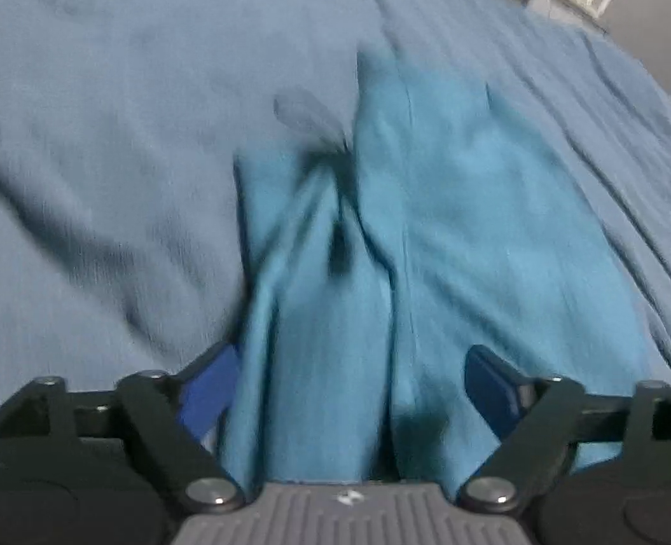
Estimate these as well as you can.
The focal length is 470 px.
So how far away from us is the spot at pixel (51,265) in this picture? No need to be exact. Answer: About 213 mm.
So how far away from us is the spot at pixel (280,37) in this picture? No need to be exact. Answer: About 446 mm.
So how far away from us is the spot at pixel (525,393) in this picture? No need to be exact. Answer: About 104 mm.
